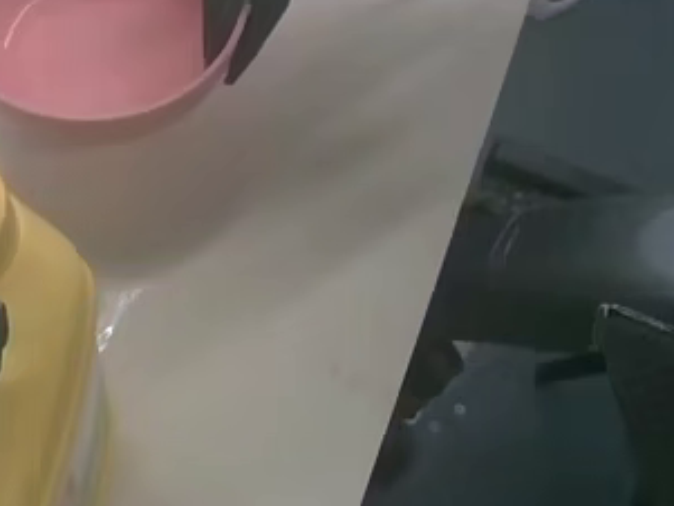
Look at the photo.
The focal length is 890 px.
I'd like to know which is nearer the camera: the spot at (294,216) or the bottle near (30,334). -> bottle near (30,334)
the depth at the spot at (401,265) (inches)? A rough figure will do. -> 16
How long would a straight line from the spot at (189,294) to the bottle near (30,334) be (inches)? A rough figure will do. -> 7
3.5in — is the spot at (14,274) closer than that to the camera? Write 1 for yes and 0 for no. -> 0
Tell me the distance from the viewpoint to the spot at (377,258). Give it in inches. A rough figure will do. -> 16
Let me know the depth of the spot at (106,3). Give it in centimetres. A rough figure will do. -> 40
